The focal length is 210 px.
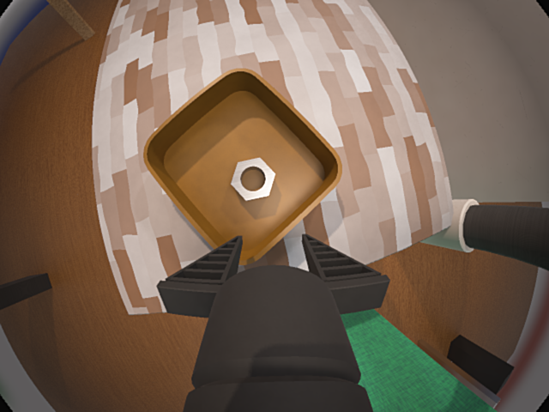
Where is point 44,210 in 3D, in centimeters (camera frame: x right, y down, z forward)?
(-163.4, 3.3, 80.6)

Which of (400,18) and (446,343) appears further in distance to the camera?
(446,343)

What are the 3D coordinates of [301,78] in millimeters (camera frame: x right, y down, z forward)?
(34, -162, 227)

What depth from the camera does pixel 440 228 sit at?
24.5 centimetres

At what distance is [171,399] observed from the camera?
0.880 metres

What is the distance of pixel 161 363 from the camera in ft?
2.893

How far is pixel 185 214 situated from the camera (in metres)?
0.174

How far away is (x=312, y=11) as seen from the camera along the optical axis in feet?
0.752

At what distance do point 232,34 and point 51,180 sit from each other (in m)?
1.592

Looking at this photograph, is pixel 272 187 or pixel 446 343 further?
pixel 446 343

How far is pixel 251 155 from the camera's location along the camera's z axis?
22.0 cm

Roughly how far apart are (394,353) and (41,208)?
2074mm

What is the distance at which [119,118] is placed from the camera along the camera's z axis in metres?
0.208

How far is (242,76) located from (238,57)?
69mm

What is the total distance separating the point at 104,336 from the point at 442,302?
236.4cm

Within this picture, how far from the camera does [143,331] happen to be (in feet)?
2.876

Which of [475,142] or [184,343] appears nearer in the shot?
[475,142]
